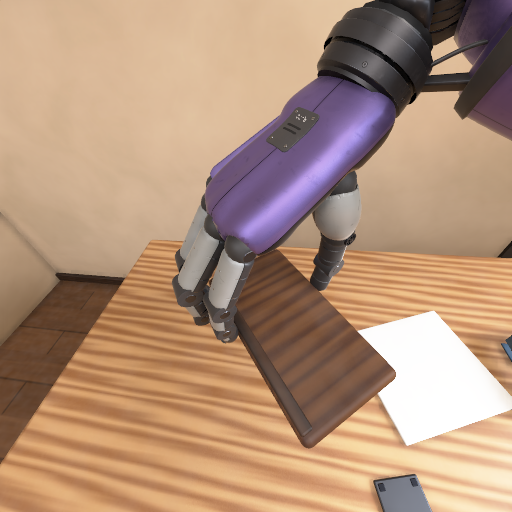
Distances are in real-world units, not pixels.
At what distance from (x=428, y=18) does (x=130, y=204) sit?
1230mm

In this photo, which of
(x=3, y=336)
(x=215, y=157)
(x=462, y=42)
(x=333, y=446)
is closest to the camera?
(x=462, y=42)

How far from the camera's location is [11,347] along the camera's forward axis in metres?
1.35

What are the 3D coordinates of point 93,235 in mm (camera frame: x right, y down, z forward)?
(-905, -114, 1353)

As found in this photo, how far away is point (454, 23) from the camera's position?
0.641ft

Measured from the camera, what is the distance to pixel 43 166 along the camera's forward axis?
107.9 centimetres

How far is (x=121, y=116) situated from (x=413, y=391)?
1150 mm

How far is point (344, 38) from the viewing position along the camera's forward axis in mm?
184

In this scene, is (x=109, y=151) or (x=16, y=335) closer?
(x=109, y=151)

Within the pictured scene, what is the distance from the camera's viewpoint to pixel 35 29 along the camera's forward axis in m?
0.74

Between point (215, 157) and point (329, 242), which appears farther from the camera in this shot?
point (215, 157)

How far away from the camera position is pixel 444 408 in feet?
1.24

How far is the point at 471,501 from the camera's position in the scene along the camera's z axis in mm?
310

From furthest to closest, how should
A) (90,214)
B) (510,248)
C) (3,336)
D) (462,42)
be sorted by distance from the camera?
(3,336), (90,214), (510,248), (462,42)

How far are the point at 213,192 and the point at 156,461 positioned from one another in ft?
1.30

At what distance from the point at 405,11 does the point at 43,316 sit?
2.00 m

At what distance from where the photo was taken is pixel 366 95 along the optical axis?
186 mm

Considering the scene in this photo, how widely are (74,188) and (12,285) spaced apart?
30.69 inches

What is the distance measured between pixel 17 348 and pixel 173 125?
149.0cm

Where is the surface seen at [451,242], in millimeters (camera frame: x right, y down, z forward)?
(860, -59, 1069)

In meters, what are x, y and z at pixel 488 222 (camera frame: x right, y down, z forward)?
(0.936, -0.135, 0.979)

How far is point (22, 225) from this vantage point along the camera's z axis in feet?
4.51

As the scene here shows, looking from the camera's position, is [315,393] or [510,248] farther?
[510,248]
